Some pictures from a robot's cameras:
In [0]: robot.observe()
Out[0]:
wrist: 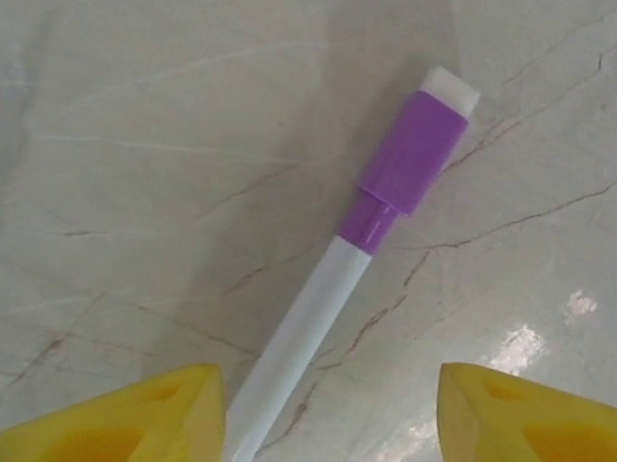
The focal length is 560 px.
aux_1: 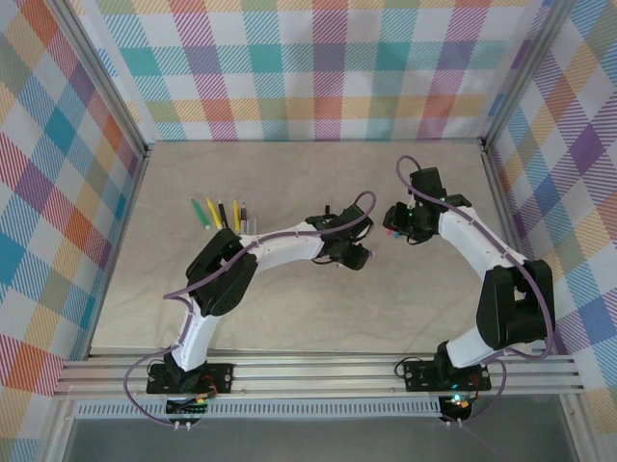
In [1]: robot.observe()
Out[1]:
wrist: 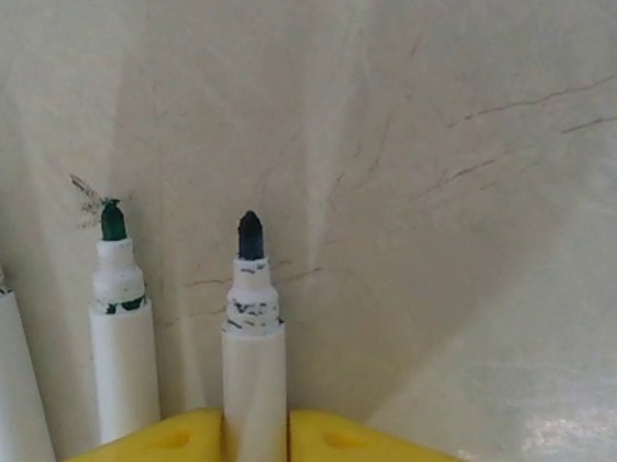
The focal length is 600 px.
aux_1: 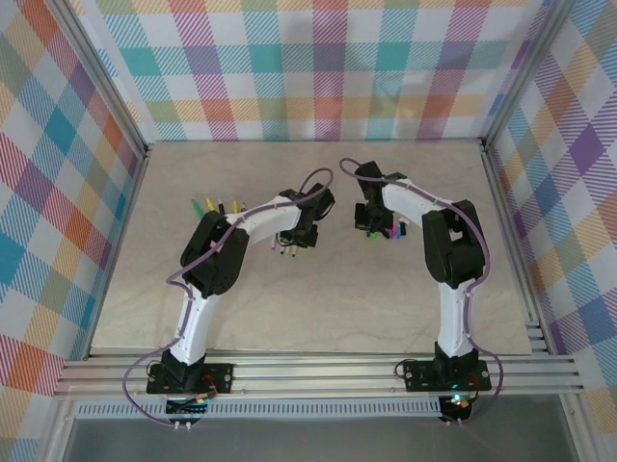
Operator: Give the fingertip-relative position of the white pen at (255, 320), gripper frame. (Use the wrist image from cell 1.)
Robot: 0.000 metres to the left / 0.024 metres up / 0.001 metres back.
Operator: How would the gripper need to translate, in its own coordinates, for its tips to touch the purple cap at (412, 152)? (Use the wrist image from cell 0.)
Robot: 0.017 metres to the right / 0.027 metres up / 0.040 metres forward.
